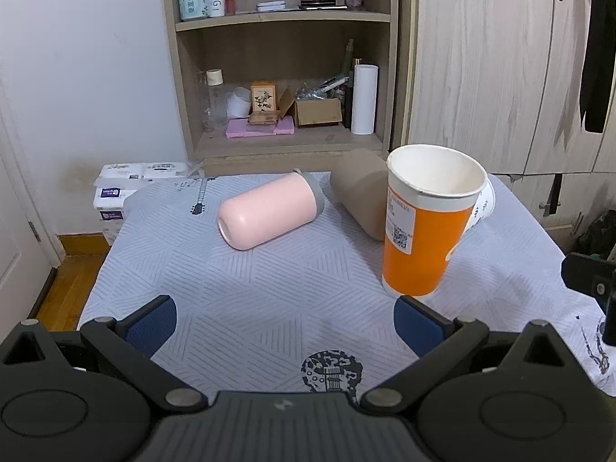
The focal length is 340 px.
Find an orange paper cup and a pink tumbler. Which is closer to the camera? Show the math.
Orange paper cup: at (451, 185), depth: about 27.9 cm
Pink tumbler: at (286, 203), depth: about 37.4 cm
Compare the depths: 27.9 < 37.4
Answer: orange paper cup
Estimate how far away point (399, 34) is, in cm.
64.0
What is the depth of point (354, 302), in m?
0.318
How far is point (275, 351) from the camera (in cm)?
27.6
